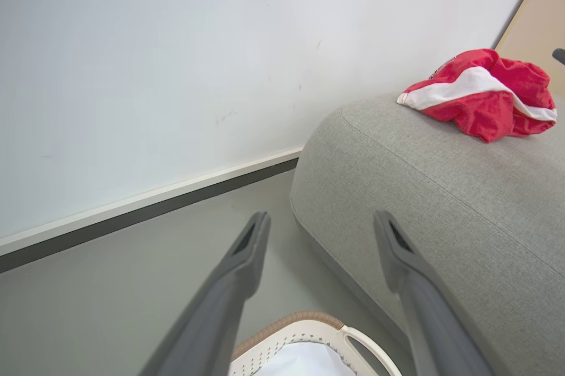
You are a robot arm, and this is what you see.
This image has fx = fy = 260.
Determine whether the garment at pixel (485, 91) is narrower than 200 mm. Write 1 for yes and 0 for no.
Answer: 1
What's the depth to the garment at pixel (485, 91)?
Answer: About 340 mm
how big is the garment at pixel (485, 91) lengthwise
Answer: About 192 mm
